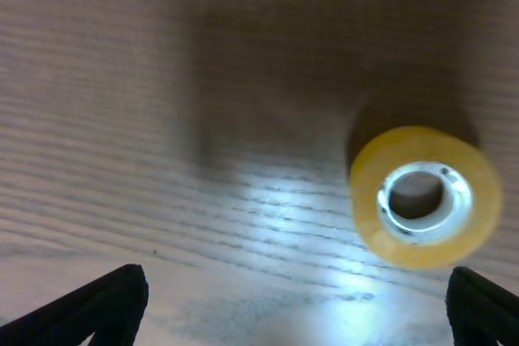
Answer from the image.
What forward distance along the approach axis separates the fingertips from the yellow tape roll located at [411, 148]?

Still 0.034 m.

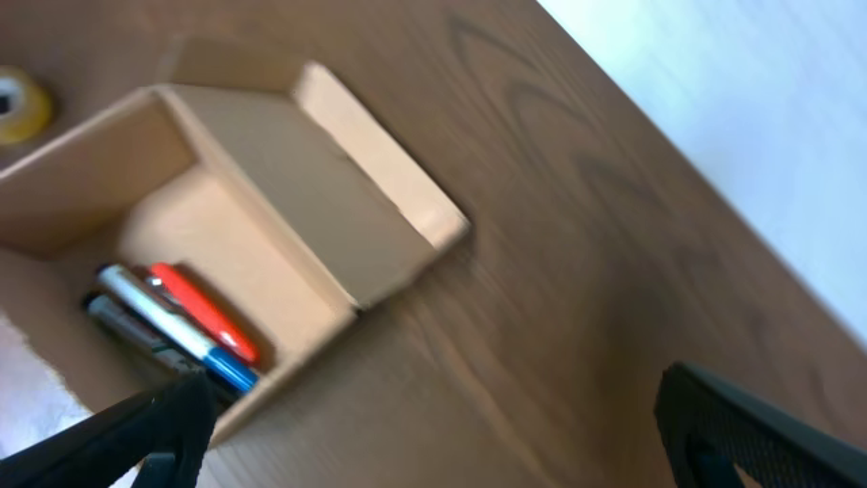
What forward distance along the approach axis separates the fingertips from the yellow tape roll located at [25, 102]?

Still 0.277 m.

